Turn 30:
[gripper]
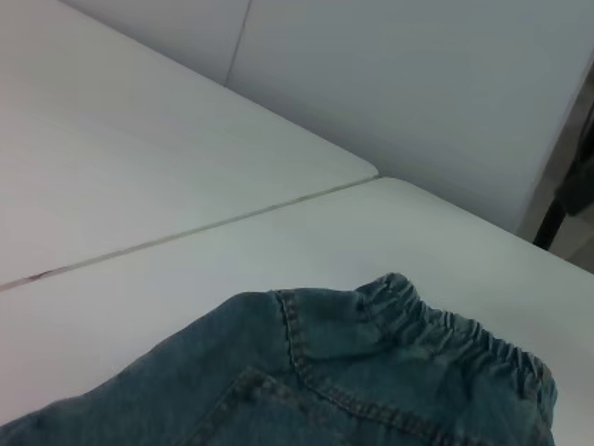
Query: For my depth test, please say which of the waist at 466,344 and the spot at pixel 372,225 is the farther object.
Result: The spot at pixel 372,225.
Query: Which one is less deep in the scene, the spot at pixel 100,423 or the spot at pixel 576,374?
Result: The spot at pixel 100,423.
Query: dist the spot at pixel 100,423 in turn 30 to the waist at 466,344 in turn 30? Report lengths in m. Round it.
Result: Approximately 0.22 meters.
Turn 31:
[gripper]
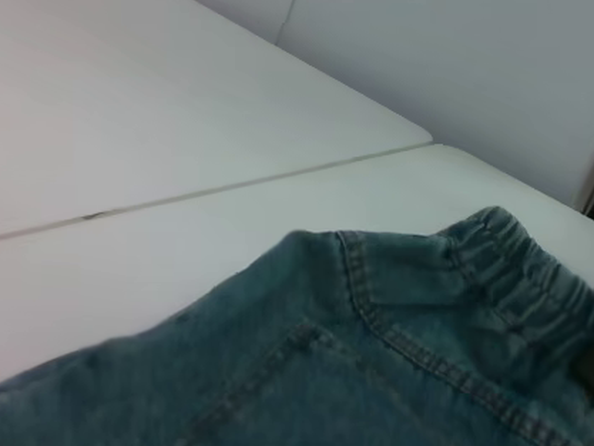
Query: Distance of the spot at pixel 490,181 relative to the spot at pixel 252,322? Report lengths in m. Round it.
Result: Approximately 0.45 meters.
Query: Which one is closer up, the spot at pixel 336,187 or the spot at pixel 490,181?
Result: The spot at pixel 336,187.
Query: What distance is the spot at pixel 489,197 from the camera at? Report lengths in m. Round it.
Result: Approximately 0.76 meters.
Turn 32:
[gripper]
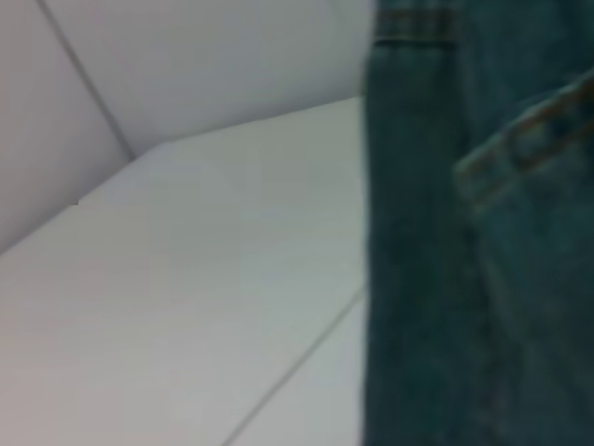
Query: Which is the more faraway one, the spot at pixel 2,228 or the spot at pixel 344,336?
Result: The spot at pixel 2,228.
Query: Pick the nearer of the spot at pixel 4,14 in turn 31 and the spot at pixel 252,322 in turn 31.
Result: The spot at pixel 252,322 in turn 31.
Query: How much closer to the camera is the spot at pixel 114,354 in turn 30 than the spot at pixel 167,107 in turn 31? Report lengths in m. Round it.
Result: 0.22 meters.
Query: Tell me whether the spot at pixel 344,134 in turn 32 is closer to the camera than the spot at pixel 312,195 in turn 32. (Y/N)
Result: N.
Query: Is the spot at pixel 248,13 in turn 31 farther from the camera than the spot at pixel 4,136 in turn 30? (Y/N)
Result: Y.
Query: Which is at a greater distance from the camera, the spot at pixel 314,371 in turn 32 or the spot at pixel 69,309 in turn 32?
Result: The spot at pixel 69,309 in turn 32.
